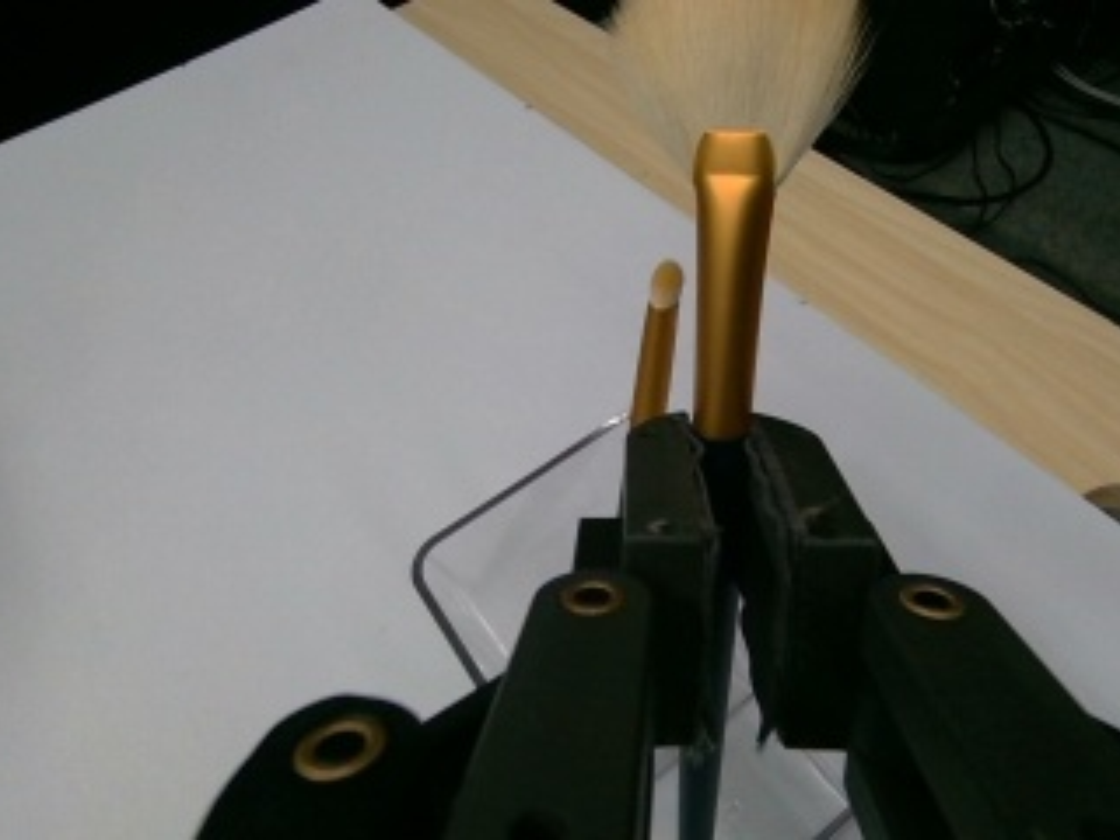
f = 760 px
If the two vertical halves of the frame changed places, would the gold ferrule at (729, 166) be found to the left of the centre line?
yes

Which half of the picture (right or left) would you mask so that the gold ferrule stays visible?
left

